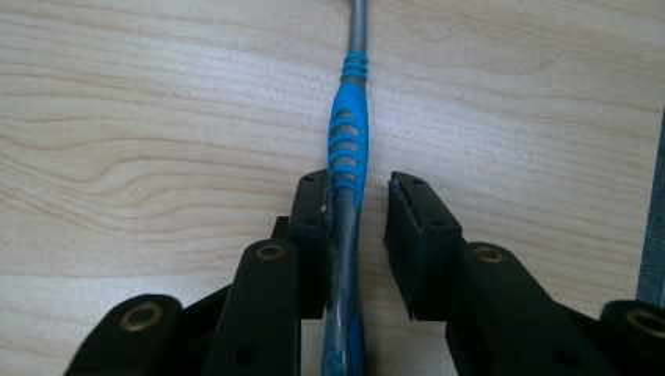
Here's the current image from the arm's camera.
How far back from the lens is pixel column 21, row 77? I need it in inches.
The camera is 4.7 in from pixel column 21, row 77.
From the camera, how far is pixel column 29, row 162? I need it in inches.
Depth: 4.6 in.
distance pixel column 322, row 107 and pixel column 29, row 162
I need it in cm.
About 10.2 cm.
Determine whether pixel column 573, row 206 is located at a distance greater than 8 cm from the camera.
Yes
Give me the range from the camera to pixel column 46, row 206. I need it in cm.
Roughly 11.4 cm.
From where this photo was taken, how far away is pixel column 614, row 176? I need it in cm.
I'd estimate 11.3 cm.
